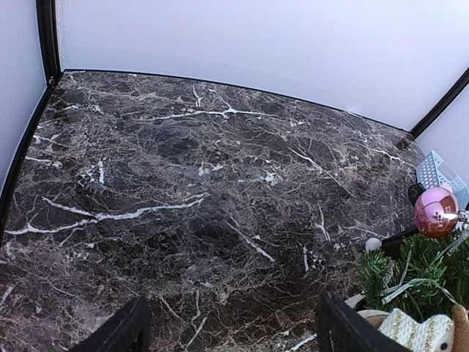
From fingertips to the pink bauble, what's the distance?
[A] 28.9 cm [B] 42.3 cm [C] 19.7 cm
C
